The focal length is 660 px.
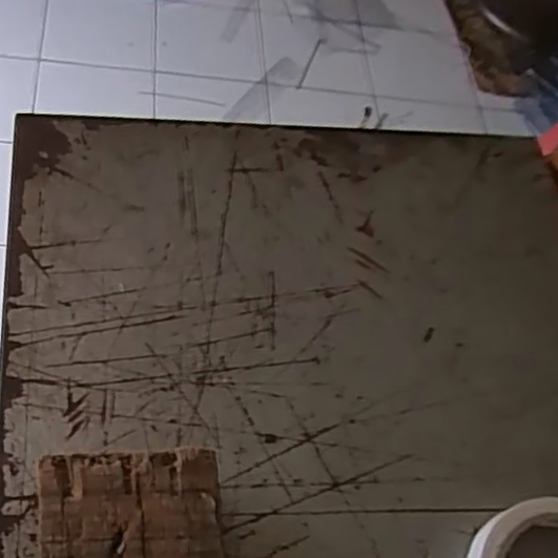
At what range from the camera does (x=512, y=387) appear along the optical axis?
0.389 meters

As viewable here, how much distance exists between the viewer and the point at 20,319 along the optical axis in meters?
0.323

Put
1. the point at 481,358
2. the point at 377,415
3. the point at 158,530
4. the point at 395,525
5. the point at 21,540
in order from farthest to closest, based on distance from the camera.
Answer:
the point at 481,358 → the point at 377,415 → the point at 395,525 → the point at 21,540 → the point at 158,530

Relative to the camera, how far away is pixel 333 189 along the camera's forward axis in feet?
1.432

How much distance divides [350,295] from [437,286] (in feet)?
0.182

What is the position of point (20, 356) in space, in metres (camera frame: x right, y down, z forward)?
(-0.131, 0.039, 0.312)

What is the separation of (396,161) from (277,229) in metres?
0.105

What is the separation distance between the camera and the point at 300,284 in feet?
1.260

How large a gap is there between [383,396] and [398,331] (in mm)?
44

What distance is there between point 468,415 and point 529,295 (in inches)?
3.79

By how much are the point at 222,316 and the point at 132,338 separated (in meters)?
0.051

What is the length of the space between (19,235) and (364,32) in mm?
1892

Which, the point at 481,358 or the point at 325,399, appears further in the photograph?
the point at 481,358

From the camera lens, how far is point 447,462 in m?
0.348

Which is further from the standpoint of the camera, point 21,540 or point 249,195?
point 249,195

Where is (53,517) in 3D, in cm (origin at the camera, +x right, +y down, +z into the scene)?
(-8.5, 9.0, 22.8)

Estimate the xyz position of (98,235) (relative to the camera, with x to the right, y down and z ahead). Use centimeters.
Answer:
(-10.5, -2.4, 37.1)

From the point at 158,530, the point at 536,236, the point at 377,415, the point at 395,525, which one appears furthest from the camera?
the point at 536,236

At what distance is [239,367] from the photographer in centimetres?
34.3

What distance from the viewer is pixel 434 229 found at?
438 mm

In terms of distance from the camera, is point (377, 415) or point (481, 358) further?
point (481, 358)

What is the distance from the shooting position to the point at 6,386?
0.301 metres

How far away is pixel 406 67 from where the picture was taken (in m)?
2.043
